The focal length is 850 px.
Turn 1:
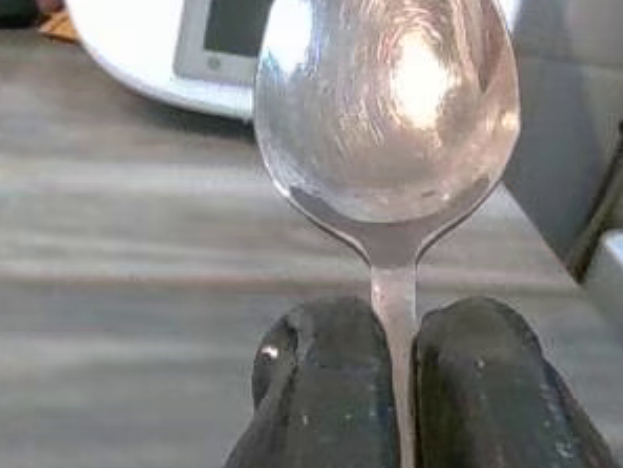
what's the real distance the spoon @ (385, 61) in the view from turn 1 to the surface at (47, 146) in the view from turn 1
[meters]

0.354 metres

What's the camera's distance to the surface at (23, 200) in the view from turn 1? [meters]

0.380 metres

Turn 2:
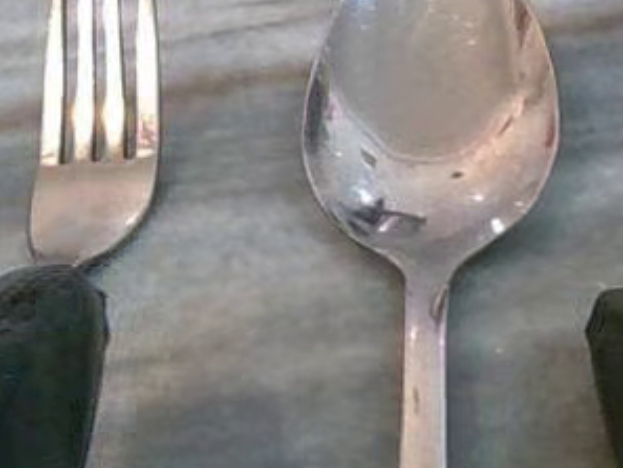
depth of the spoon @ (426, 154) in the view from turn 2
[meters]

0.121 metres

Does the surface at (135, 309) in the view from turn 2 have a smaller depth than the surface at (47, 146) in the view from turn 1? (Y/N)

Y

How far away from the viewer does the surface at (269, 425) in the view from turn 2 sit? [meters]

0.106 metres

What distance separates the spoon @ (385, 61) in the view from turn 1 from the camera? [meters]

0.129 metres

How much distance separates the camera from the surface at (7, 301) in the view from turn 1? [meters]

0.301 metres

